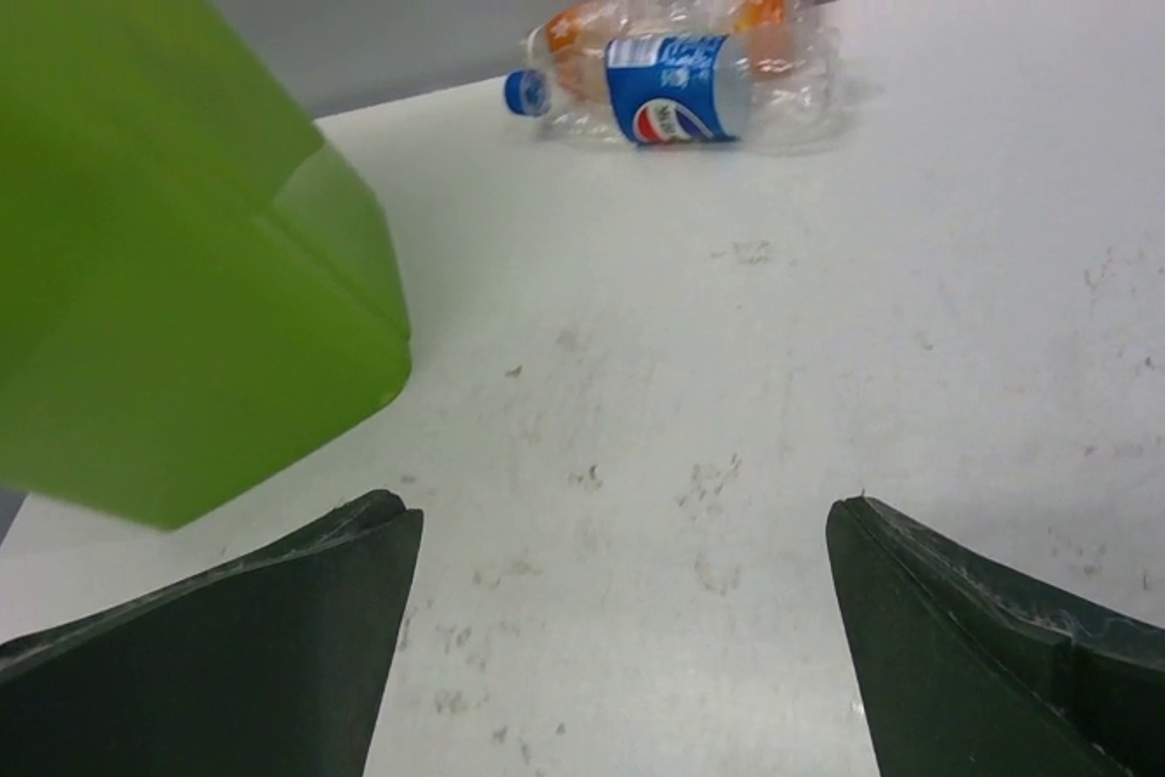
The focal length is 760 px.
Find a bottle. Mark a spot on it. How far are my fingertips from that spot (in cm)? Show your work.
Where the fingertips would meet: at (620, 509), depth ≈ 14.9 cm
Bottle: at (674, 87), depth ≈ 45.6 cm
Ahead = object depth - fingertip depth = 45.6 - 14.9 = 30.7 cm
Right of the fingertips ≈ 2.7 cm
Down from the fingertips ≈ -21.7 cm
Distance = √(ahead² + right² + down²) = √(30.7² + 2.7² + (-21.7)²) = 37.7 cm
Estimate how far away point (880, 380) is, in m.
0.372
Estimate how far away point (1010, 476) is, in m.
0.328
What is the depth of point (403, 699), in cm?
39.5
